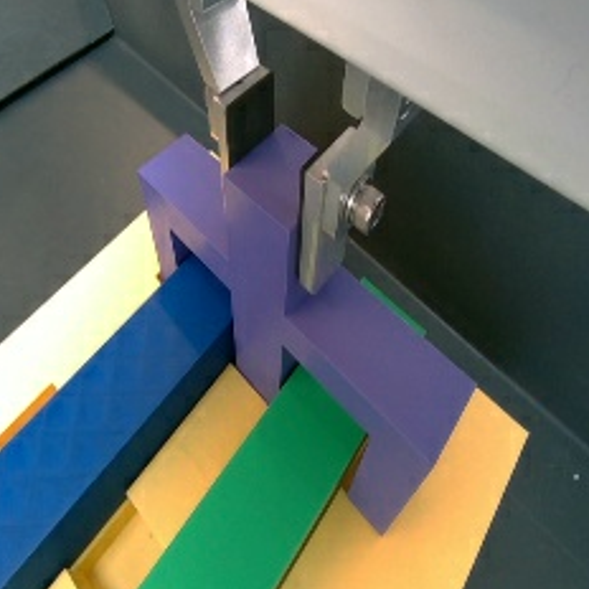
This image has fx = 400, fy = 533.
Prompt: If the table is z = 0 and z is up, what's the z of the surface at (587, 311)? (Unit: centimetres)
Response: It's 5.6 centimeters up.

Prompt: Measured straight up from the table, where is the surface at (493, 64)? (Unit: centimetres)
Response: Its height is 20.7 centimeters.

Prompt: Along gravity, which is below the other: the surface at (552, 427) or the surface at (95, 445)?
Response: The surface at (552, 427) is lower.

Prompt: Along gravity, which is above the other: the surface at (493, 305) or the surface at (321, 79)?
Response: The surface at (321, 79) is higher.

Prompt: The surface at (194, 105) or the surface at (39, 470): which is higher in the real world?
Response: The surface at (39, 470) is higher.

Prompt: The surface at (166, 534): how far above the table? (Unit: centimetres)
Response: Its height is 5.4 centimeters.

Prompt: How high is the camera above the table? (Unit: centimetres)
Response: The camera is at 24.4 centimeters.

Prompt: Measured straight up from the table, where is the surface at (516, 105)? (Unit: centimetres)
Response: It's 20.5 centimeters up.

